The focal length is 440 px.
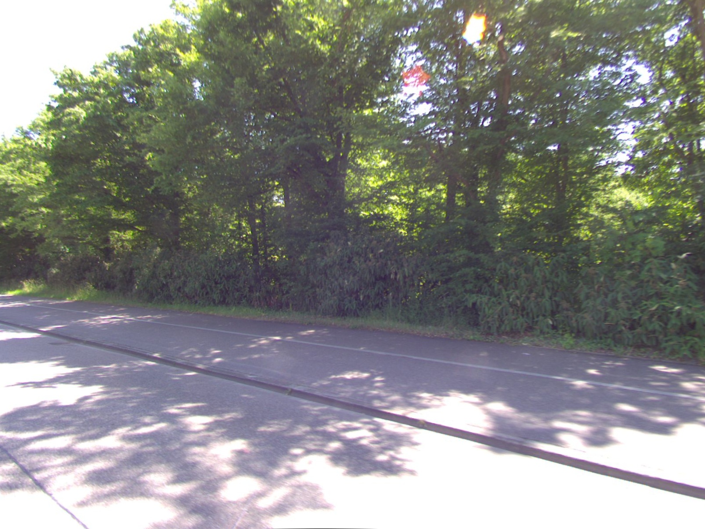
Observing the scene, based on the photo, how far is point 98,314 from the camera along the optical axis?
1460cm

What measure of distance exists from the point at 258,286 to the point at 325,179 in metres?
6.20

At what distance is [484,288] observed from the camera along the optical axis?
10.6m

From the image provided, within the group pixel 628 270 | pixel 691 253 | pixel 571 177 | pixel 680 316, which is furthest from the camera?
pixel 571 177

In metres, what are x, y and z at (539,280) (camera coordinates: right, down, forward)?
(3.83, 0.32, 9.34)

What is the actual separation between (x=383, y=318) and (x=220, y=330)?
3998 millimetres

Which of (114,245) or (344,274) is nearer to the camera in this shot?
(344,274)

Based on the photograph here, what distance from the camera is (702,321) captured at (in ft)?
25.6

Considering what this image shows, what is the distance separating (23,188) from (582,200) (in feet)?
98.3

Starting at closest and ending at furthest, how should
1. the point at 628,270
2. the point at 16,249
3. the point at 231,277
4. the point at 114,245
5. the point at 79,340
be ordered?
1. the point at 628,270
2. the point at 79,340
3. the point at 231,277
4. the point at 114,245
5. the point at 16,249

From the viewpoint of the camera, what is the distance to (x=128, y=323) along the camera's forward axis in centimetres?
1216

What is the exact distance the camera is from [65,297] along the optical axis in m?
22.7

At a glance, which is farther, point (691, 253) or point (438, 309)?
point (438, 309)

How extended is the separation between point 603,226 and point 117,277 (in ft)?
68.8

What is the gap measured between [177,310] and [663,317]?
14020mm

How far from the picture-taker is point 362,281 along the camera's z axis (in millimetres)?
11712

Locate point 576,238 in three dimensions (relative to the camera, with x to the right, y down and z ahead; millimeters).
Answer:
(5276, -609, 10785)

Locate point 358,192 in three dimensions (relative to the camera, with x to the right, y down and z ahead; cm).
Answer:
(19, -260, 1640)

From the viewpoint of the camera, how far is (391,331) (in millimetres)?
9767

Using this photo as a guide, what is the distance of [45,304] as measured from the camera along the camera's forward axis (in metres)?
19.4

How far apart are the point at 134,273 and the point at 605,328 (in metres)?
21.1

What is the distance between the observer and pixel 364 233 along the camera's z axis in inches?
479
